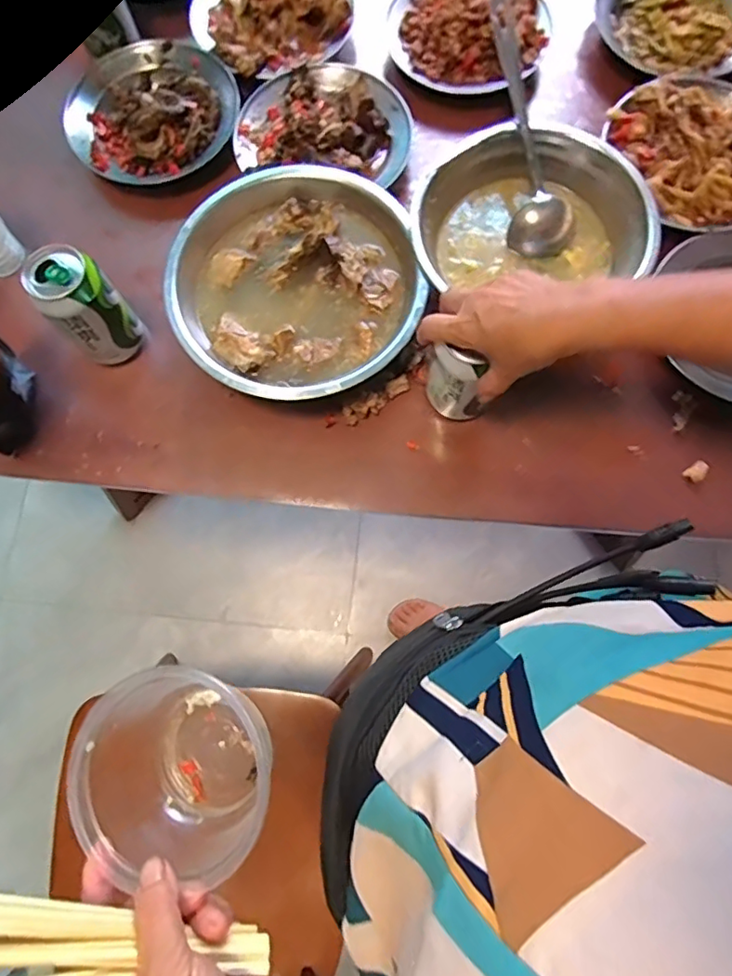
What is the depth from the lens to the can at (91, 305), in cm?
52.5
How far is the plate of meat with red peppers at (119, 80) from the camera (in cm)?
62.5
